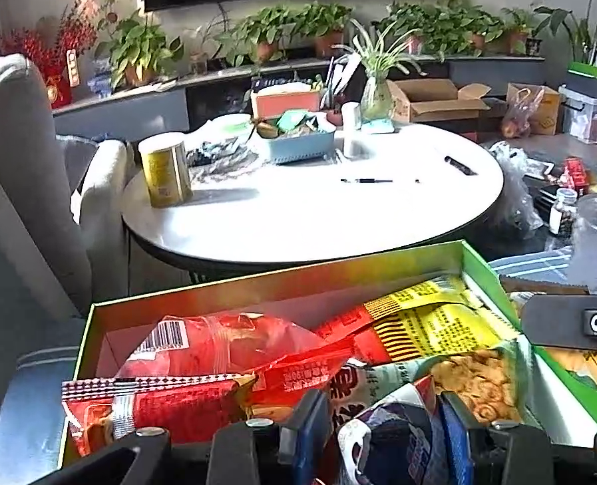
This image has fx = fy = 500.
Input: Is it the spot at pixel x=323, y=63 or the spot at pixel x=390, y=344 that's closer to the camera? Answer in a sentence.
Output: The spot at pixel x=390, y=344 sits closer.
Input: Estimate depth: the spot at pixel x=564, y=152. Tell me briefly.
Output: Looks like 225.0 centimetres.
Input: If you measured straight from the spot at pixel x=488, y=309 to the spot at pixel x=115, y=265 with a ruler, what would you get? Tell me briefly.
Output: Approximately 59.7 centimetres.
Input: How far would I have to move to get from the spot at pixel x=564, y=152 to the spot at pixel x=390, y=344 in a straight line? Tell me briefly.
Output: approx 239.8 centimetres
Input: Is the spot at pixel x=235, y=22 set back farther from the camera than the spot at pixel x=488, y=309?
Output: yes
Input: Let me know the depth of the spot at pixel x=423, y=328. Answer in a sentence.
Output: I'd estimate 30.6 centimetres.
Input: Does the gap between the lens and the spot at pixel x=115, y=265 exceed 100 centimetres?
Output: no
